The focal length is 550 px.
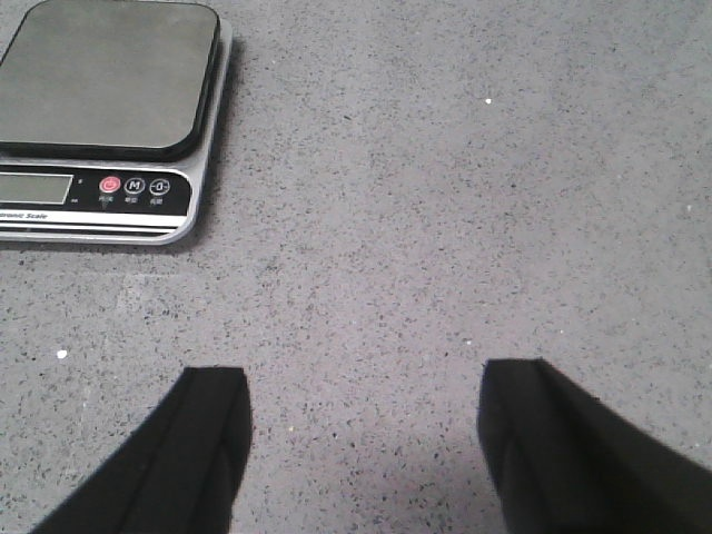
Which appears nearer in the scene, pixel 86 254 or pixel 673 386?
pixel 673 386

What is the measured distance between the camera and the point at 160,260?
0.330m

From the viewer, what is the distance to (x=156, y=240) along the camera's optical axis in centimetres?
31.3

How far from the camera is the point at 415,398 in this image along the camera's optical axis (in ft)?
0.956

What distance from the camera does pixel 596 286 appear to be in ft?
1.090

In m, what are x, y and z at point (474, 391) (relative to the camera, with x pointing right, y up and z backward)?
(0.065, -0.073, -0.295)

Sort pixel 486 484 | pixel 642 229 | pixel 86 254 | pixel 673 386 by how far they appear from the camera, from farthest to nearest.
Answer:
pixel 642 229 → pixel 86 254 → pixel 673 386 → pixel 486 484

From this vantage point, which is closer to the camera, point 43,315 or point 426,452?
point 426,452

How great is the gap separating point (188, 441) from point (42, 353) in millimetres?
258

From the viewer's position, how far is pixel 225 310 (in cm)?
31.4

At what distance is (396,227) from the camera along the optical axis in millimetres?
349

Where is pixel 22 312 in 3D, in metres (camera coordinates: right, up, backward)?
(-0.184, -0.032, -0.309)

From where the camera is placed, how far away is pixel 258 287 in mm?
323

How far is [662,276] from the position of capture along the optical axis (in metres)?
0.338

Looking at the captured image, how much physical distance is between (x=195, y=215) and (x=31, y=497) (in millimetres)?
163

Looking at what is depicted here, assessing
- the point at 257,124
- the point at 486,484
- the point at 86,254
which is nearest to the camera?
the point at 486,484

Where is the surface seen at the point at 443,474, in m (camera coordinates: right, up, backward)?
(0.045, -0.109, -0.272)

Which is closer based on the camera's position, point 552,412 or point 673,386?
point 552,412

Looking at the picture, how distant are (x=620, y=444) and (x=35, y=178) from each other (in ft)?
1.138

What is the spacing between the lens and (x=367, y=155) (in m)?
0.381

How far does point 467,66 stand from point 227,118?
0.192m

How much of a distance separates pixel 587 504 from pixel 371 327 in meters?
0.239
